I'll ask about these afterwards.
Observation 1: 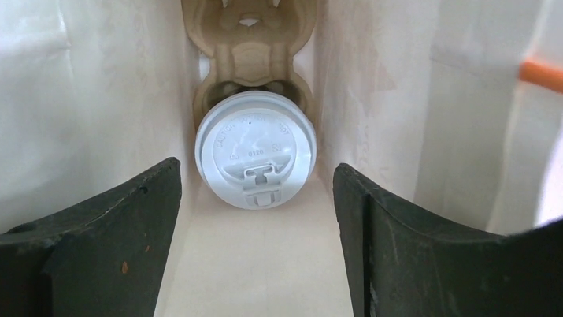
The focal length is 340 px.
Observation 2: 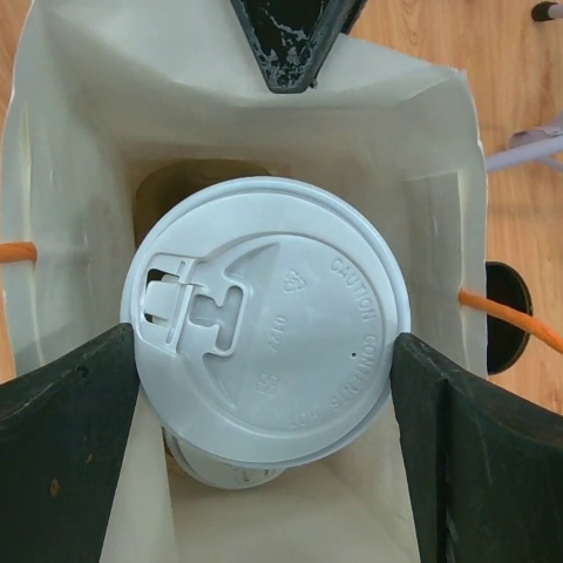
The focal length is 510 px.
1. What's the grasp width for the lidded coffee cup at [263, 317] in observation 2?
7.9 cm.
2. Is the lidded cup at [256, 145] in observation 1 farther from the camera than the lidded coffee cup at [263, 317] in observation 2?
Yep.
